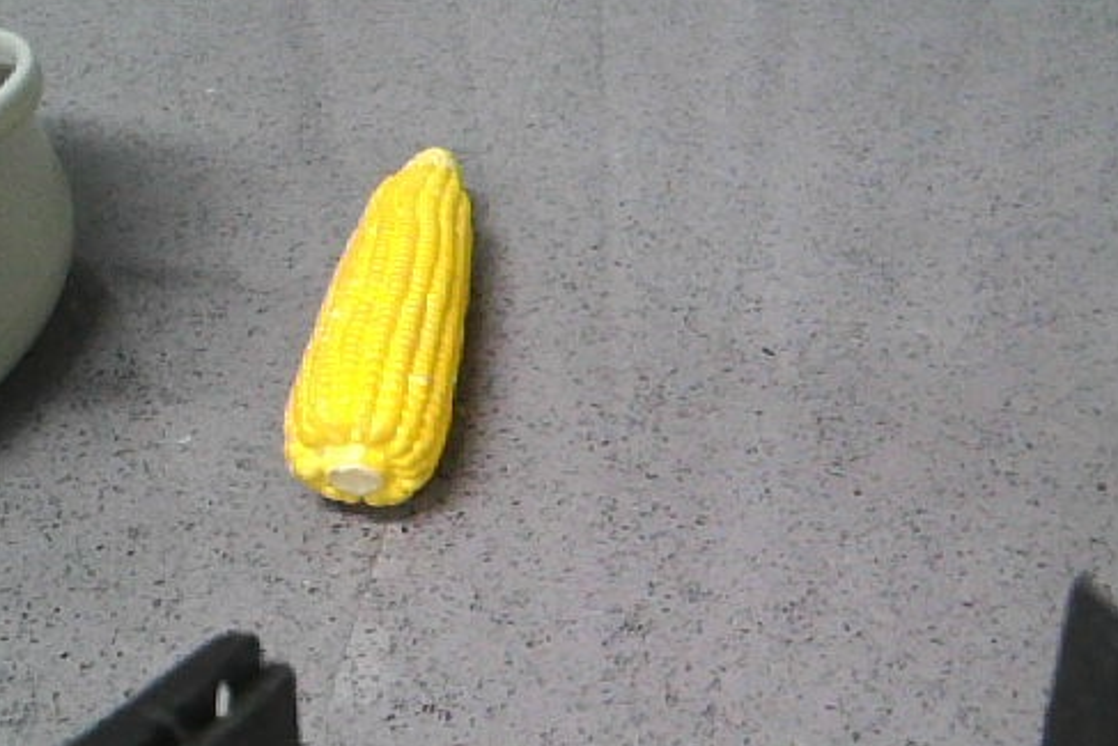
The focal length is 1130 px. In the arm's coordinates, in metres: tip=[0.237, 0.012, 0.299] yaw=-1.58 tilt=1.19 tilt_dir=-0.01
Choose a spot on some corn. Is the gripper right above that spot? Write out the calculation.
Corn: pixel (368, 412)
Going straight down, the gripper lands: below the picture
Gap right in the picture ≈ -0.092 m
Gap up in the picture ≈ 0.189 m
Picture right, in the arm's axes = (cos(yaw), sin(yaw)) = (cos(-1.58), sin(-1.58)) = (-0.009, -1.000)
Picture up, in the arm's axes = (-sin(yaw), cos(yaw)) = (1.000, -0.009)
Move = gap right × picture right + gap up × picture up = -0.092 × (-0.009, -1.000) + 0.189 × (1.000, -0.009) = (0.190, 0.090) m
New position = tip + move = (0.237, 0.012) + (0.190, 0.090) = (0.427, 0.102) m
Length of the move = √(0.190² + 0.090²) = 0.210 m
Lined up (within 0.02 m)? 0.210 ≥ 0.02, so no
